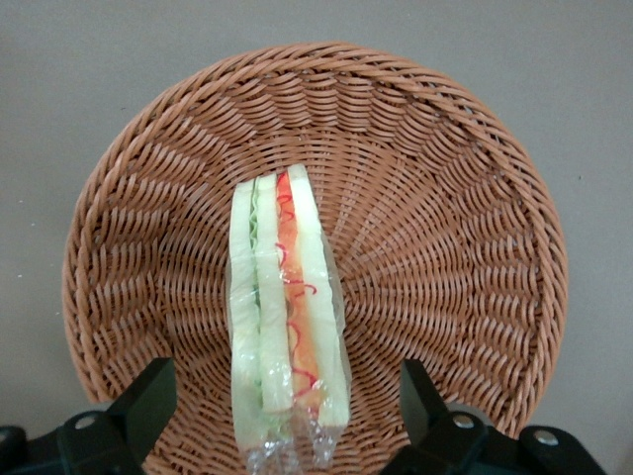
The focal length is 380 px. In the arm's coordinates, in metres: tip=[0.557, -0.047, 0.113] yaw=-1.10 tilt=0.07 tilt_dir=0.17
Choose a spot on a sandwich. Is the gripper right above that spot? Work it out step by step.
Sandwich: at (286, 327)
Going straight down, the gripper lands at: (290, 365)
Error right in the image ≈ -0.002 m
Error up in the image ≈ 0.014 m
Image right, in the arm's axes = (cos(yaw), sin(yaw)) = (cos(-1.10), sin(-1.10)) = (0.454, -0.891)
Image up, in the arm's axes = (-sin(yaw), cos(yaw)) = (0.891, 0.454)
Move = error right · image right + error up · image up = -0.002 · (0.454, -0.891) + 0.014 · (0.891, 0.454) = (0.012, 0.008) m
Target = tip + move = (0.557, -0.047) + (0.012, 0.008) = (0.569, -0.039) m
Length of the move = √(0.012² + 0.008²) = 0.014 m
Lined up (within 0.02 m)? 0.014 < 0.02, so yes
